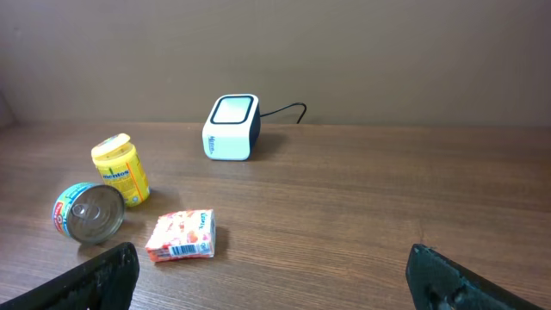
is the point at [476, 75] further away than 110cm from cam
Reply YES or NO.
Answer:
NO
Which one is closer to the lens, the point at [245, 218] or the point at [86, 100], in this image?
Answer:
The point at [245, 218]
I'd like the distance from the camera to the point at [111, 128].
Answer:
Approx. 73.4cm
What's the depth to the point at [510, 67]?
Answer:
Approx. 49.2cm
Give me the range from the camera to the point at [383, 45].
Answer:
Approx. 52.6cm
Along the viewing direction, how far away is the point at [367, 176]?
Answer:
Approx. 43.3cm
